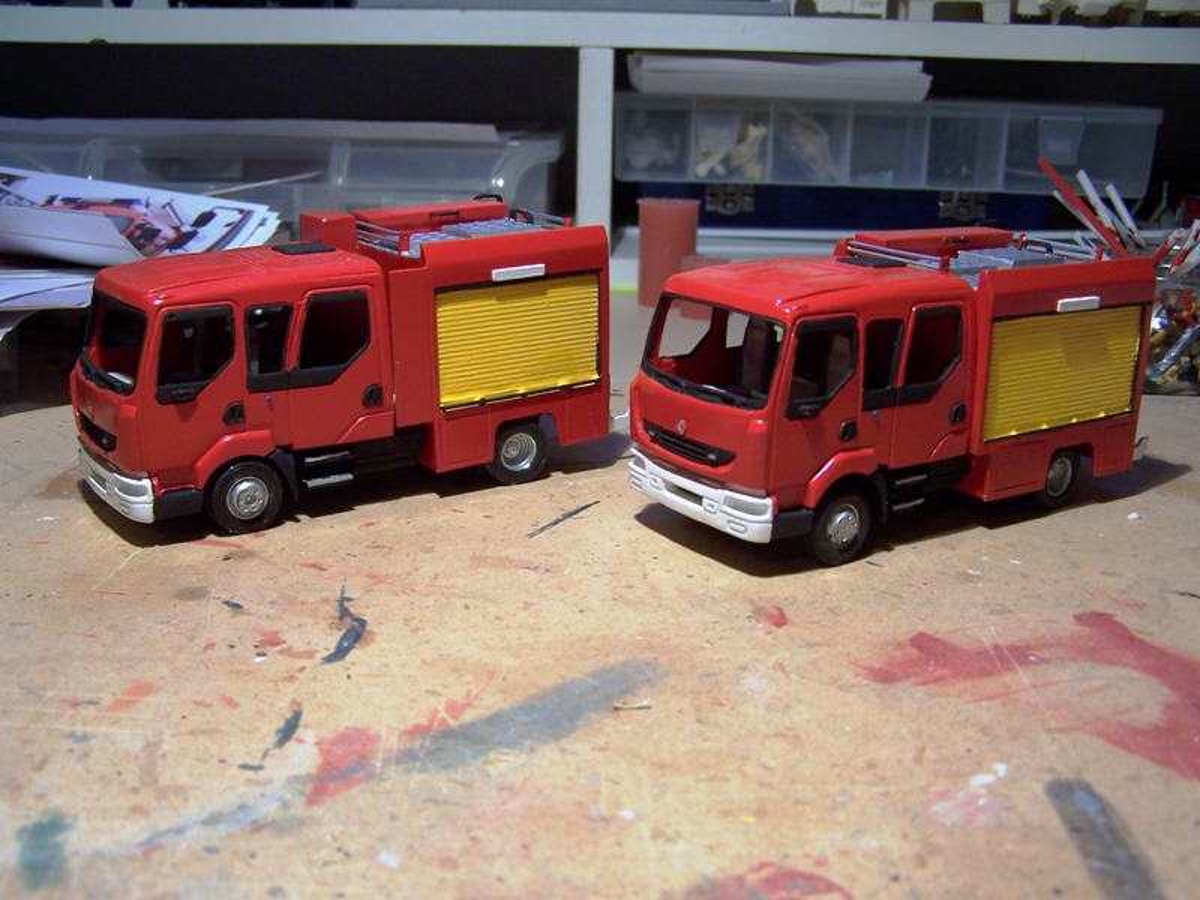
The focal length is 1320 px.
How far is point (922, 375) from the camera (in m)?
0.315
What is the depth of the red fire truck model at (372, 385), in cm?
35.5
